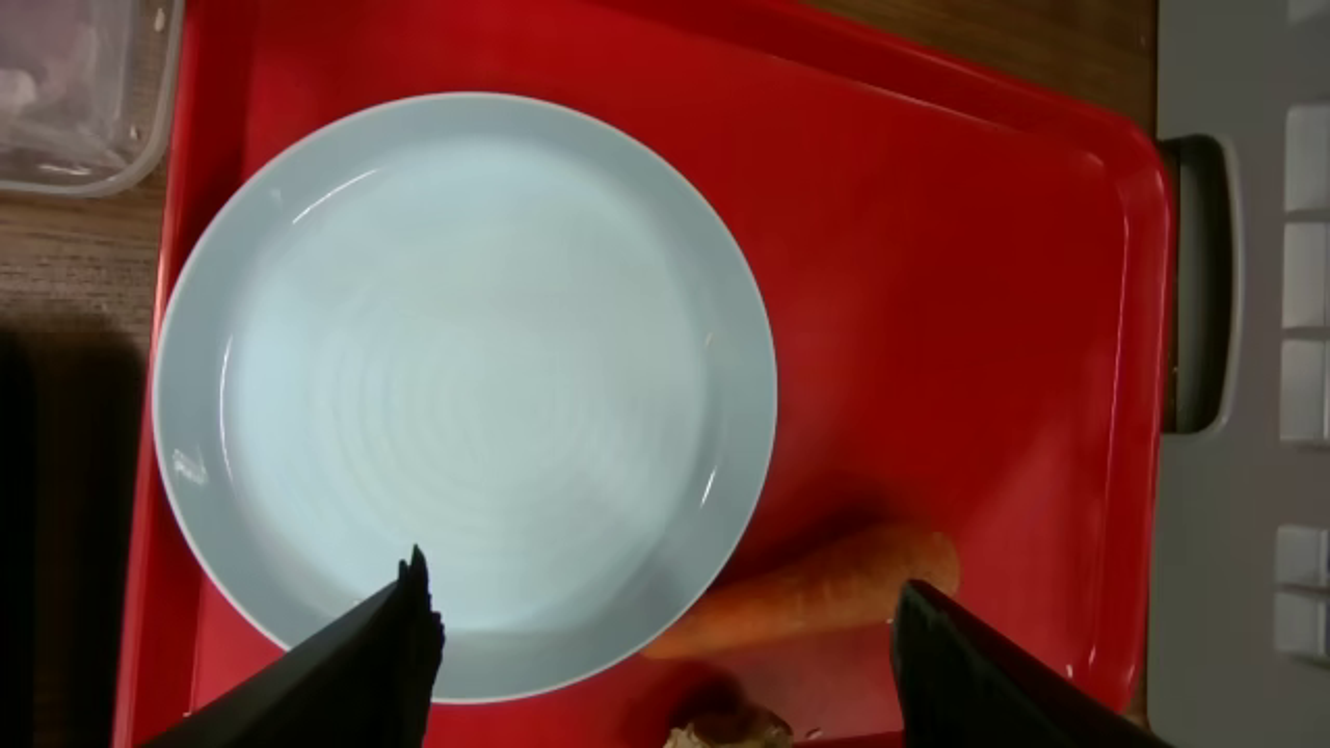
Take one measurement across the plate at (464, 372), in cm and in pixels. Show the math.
Real size ≈ 18.3 cm
Opposite edges: (175, 293), (759, 490)
Apparent size = √((759 − 175)² + (490 − 293)²) = 616 px
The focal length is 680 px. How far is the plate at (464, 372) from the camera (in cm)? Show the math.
Depth = focal length × real size ÷ apparent size = 680 × 18.3 ÷ 616 = 20.2 cm
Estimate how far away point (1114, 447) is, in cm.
33.2
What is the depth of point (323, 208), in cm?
19.9
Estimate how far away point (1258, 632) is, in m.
0.307
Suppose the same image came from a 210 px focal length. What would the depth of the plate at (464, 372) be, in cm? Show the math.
Depth = focal length × real size ÷ apparent size = 210 × 18.3 ÷ 616 = 6.2 cm
